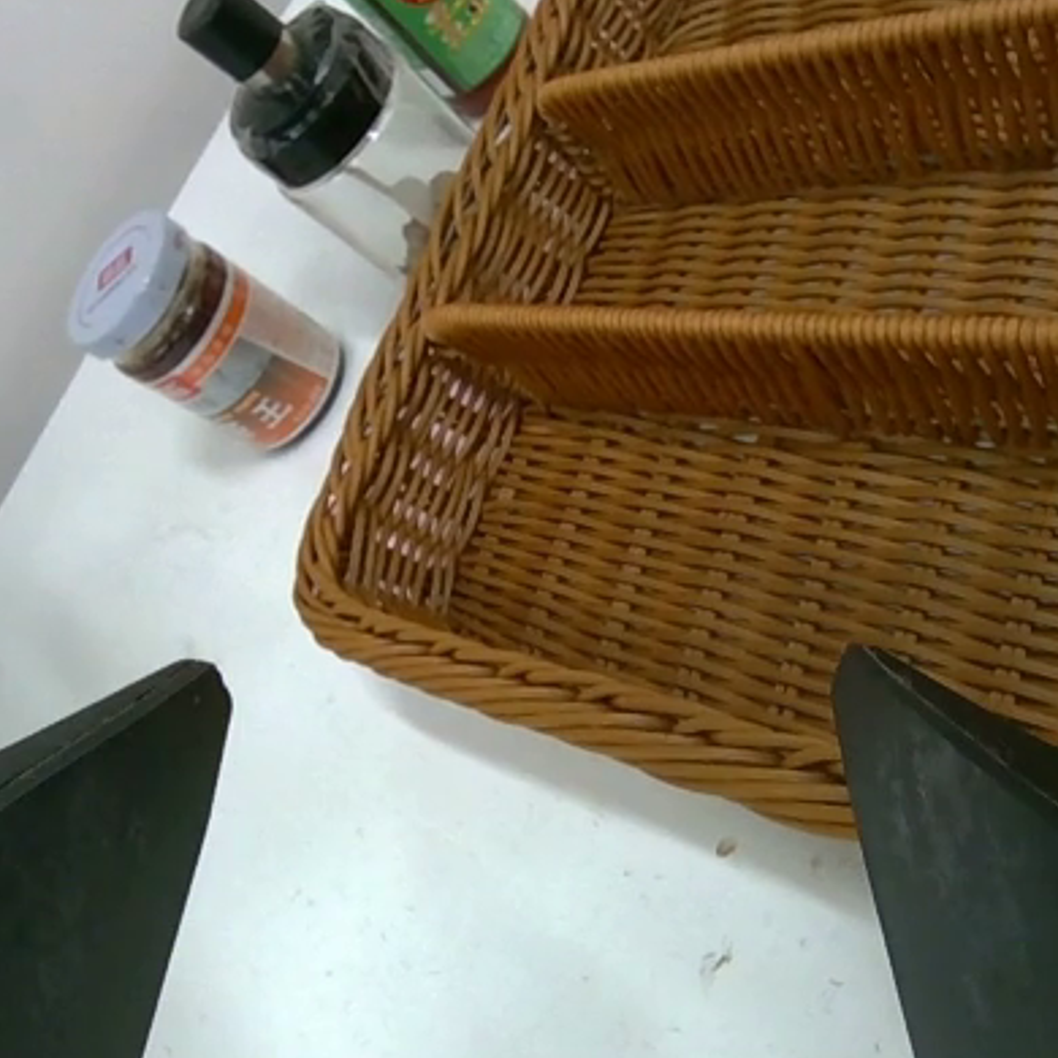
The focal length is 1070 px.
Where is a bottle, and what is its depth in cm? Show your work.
Location: (351, 134)
Edge pixels: (264, 170), (383, 44)
Apparent span = √((383 − 264)² + (170 − 44)²) = 173 px
Physical span ≈ 5.8 cm
Depth = focal length × physical span / apparent span = 1070 × 5.8 / 173 = 35.9 cm
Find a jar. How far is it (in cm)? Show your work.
Location: (164, 305)
Edge pixels: (92, 261), (320, 413)
Apparent span = √((320 − 92)² + (413 − 261)²) = 274 px
Physical span ≈ 10.6 cm
Depth = focal length × physical span / apparent span = 1070 × 10.6 / 274 = 41.4 cm
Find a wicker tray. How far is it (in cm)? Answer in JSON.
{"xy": [647, 590], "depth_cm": 30.7}
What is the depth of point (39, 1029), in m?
0.096
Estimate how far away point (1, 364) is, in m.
0.671
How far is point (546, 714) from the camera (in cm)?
24.0
